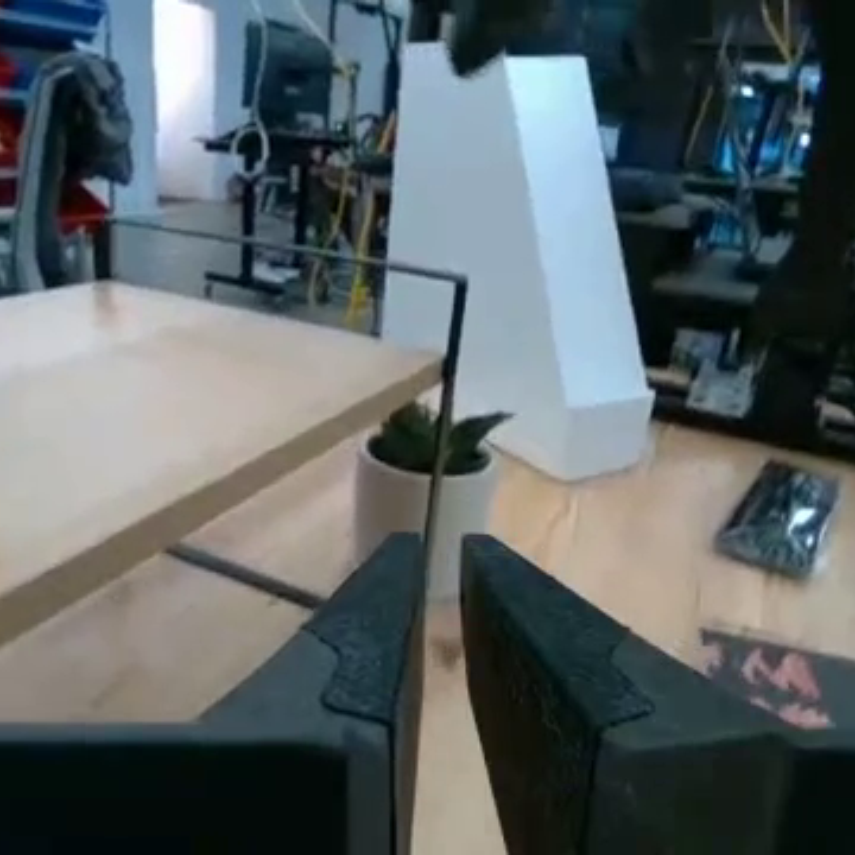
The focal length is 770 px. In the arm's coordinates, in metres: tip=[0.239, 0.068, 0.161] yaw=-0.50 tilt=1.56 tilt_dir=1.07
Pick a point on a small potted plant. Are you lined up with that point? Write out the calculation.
Small potted plant: pixel (395, 473)
Going straight down, the gripper lands at: (422, 766)
Offset right in the picture: about 0.007 m, ignoring height (the point only appears left of the landing spot because of the viewpoint)
Offset up in the picture: about 0.267 m
Picture right, in the arm's axes = (cos(yaw), sin(yaw)) = (cos(-0.50), sin(-0.50)) = (0.878, -0.479)
Picture up, in the arm's axes = (-sin(yaw), cos(yaw)) = (0.479, 0.878)
Move = offset right * picture right + offset up * picture up = 0.007 * (0.878, -0.479) + 0.267 * (0.479, 0.878) = (0.134, 0.231) m
Goal = tip + move = (0.239, 0.068) + (0.134, 0.231) = (0.373, 0.299) m
Distance to move = sqrt(0.134^2 + 0.231^2) = 0.267 m
Lined up (within 0.02 m)? 0.267 >= 0.02, so no
